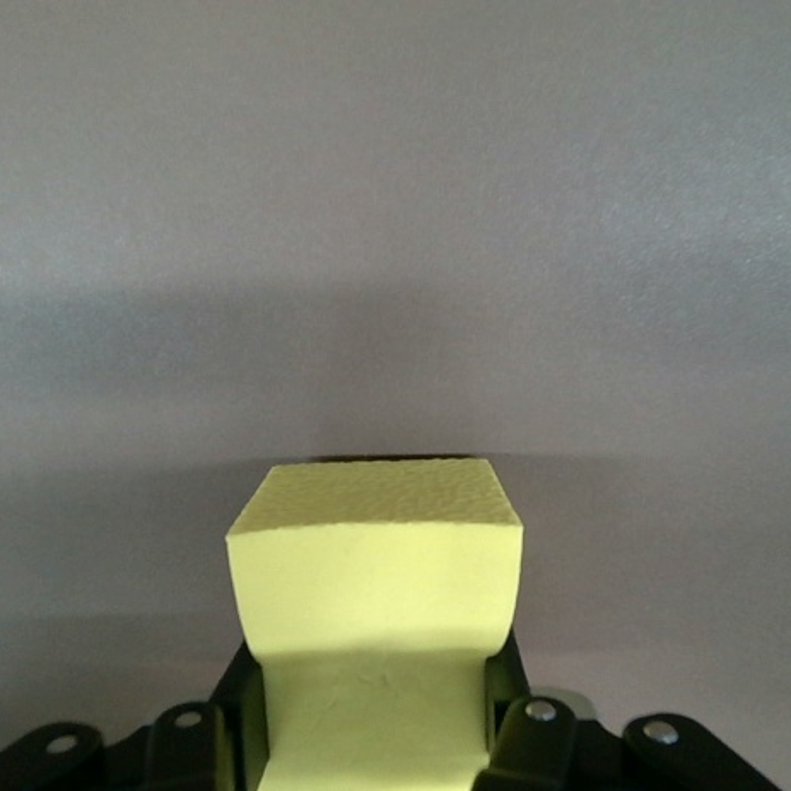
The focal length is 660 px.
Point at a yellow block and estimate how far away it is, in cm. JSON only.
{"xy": [376, 568], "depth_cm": 12.8}
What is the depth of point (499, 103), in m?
0.18
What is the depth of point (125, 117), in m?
0.18
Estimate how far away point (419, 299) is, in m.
0.19
